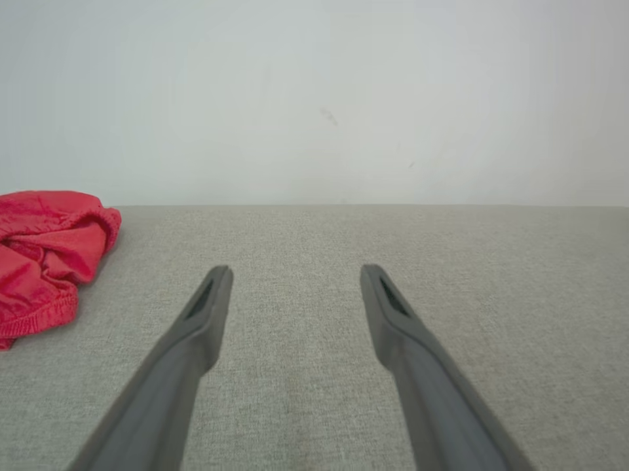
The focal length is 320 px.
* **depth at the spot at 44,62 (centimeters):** 43.7
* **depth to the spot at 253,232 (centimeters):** 33.2
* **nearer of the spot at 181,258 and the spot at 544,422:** spot at 544,422
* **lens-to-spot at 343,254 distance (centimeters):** 30.5
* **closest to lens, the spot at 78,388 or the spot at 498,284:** spot at 78,388
